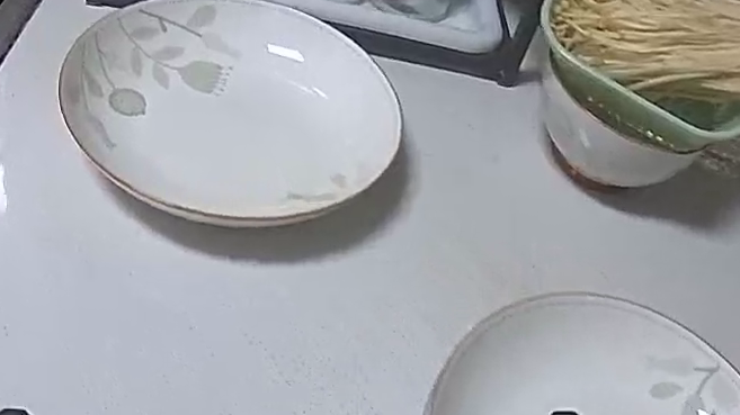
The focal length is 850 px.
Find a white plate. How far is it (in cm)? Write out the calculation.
Pixel: (232, 110)
Opposite edges: (59, 88), (400, 134)
Size in the image = sqrt((400 - 59)^2 + (134 - 88)^2) = 344 px
Actual size: about 18.4 cm
Depth = focal length * actual size / size in the image = 850 * 18.4 / 344 = 45.5 cm
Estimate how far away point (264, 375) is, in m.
0.376
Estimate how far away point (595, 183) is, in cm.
51.3
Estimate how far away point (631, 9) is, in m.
0.445
